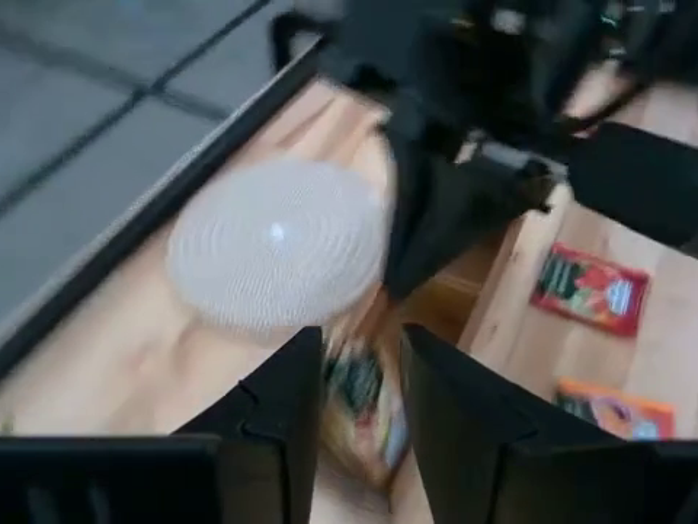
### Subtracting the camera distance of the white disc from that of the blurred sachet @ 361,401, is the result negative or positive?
negative

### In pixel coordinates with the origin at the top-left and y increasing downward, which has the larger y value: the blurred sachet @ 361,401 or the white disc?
the blurred sachet

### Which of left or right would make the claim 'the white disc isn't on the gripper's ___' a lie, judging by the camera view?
left

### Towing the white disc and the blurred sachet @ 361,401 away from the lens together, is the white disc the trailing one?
no

